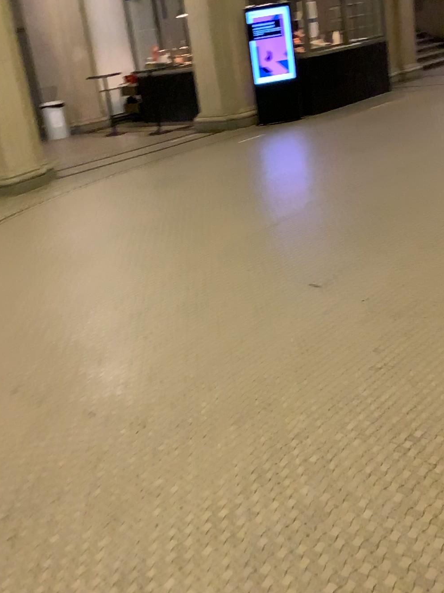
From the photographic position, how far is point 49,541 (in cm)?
237

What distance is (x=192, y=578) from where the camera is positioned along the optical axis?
212 cm

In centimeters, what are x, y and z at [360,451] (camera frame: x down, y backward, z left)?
(55, -257, -49)

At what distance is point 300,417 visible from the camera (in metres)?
2.85

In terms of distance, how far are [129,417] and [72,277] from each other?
211 cm

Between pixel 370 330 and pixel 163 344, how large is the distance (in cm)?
106

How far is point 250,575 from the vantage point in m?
2.09

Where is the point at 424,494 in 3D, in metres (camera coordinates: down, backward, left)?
(0.62, -2.29, -0.64)

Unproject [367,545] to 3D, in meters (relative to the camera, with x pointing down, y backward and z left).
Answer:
(0.72, -2.13, -0.42)

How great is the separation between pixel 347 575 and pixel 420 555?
0.71ft

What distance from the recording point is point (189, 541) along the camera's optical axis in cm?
227

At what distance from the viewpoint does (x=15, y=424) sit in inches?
125

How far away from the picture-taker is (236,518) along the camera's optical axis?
234 centimetres

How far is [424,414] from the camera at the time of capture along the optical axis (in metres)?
2.72

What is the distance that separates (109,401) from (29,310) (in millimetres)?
1488

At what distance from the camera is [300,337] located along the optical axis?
354 centimetres
